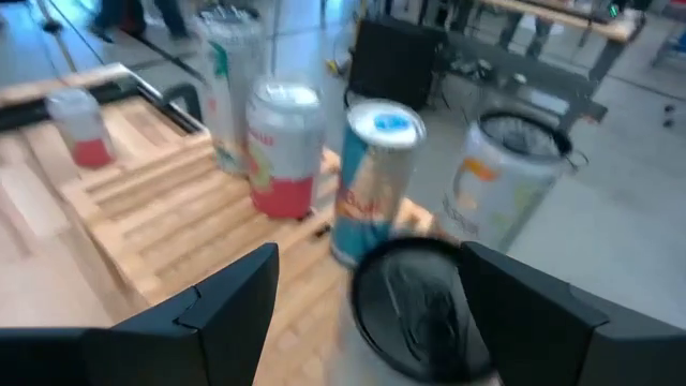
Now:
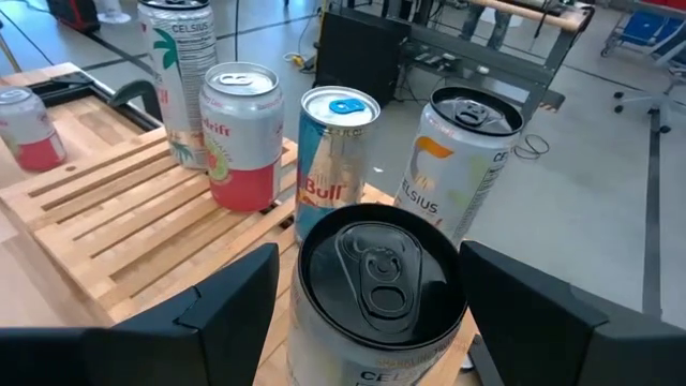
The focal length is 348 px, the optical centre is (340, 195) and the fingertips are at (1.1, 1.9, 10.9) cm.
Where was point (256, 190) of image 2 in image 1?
[295, 198]
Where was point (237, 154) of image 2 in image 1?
[279, 164]
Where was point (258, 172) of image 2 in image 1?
[299, 181]
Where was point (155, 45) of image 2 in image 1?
[208, 56]
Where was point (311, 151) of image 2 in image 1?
[353, 166]
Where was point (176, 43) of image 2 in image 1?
[227, 55]
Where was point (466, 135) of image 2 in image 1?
[513, 159]
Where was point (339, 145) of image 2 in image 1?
[381, 161]
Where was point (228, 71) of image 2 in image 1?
[275, 82]
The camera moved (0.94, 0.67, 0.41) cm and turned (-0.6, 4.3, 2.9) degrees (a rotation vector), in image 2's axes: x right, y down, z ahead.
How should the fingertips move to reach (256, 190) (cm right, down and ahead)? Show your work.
In image 1: (295, 198)
Lens distortion: small
Corrected for the turn = (295, 198) rotated by (0.6, -4.3, -2.9) degrees = (268, 197)
Disparity in x = 268 − 256 = 12 px
Pixels from centre = 268 − 340 = -72 px
Depth = (focal length × move right − pixels from centre × move ahead) / disparity = (348 × 0.94 − (-72) × 0.41) / 12 = (327.12 − (-29.52)) / 12 = 356.64 / 12 = 29.7 cm
Right of the camera = (x − centre x) × depth / focal length = (256 − 340) × 29.7 / 348 = -7.2 cm
Down from the camera = (y − centre y) × depth / focal length = (190 − 195) × 29.7 / 348 = -0.4 cm
From the fingertips = (right, down, depth) − fingertips = (-7.2, -0.4, 29.7) − (1.1, 1.9, 10.9) = (-8.3, -2.3, 18.8) cm
Between the fingers? no
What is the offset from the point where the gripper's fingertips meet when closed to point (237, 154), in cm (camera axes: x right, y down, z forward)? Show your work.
In image 1: (279, 164)
Lens distortion: small
Corrected for the turn = (279, 164) rotated by (0.6, -4.3, -2.9) degrees = (250, 164)
Disparity in x = 250 − 237 = 13 px
Pixels from centre = 250 − 340 = -90 px
Depth = (focal length × move right − pixels from centre × move ahead) / disparity = (348 × 0.94 − (-90) × 0.41) / 13 = (327.12 − (-36.9)) / 13 = 364.02 / 13 = 28.0 cm
Right of the camera = (x − centre x) × depth / focal length = (237 − 340) × 28.0 / 348 = -8.3 cm
Down from the camera = (y − centre y) × depth / focal length = (154 − 195) × 28.0 / 348 = -3.3 cm
From the fingertips = (right, down, depth) − fingertips = (-8.3, -3.3, 28.0) − (1.1, 1.9, 10.9) = (-9.4, -5.2, 17.1) cm
Between the fingers? no
